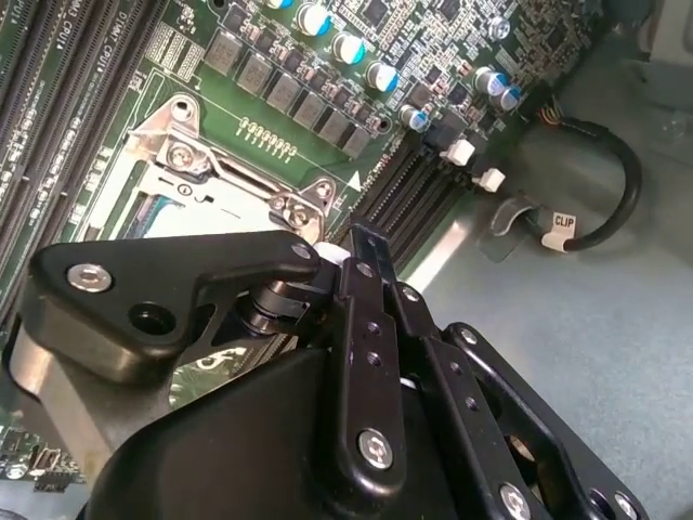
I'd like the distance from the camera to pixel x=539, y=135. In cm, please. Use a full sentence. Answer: The estimated depth of pixel x=539, y=135 from the camera is 17 cm.
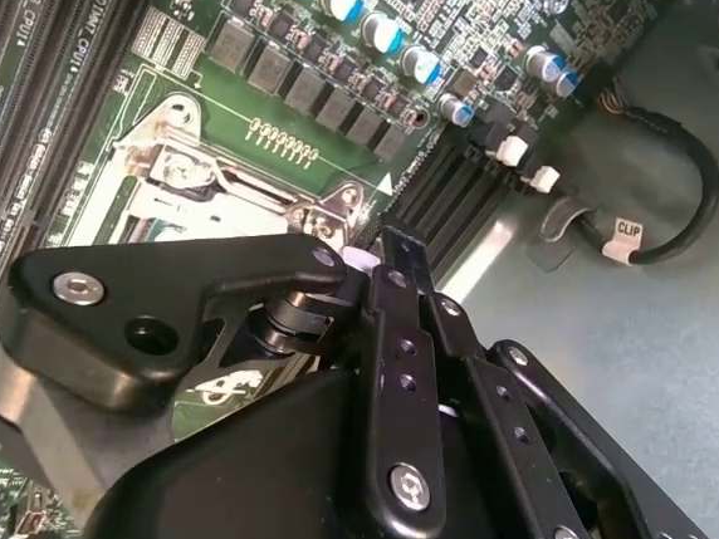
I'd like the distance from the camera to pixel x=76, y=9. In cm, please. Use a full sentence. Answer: The estimated depth of pixel x=76, y=9 from the camera is 10 cm.
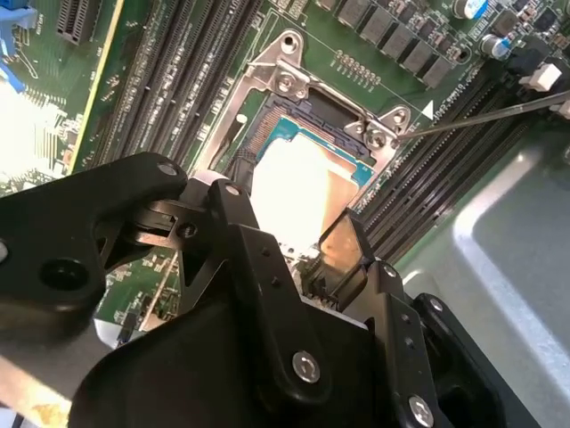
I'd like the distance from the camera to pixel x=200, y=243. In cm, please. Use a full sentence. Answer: The estimated depth of pixel x=200, y=243 from the camera is 11 cm.
